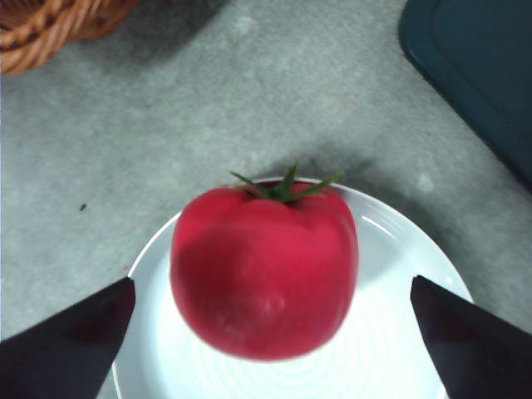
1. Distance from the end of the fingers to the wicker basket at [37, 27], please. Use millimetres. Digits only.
130
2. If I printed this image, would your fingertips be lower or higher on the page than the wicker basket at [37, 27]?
lower
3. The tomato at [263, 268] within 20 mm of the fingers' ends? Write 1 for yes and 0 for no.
1
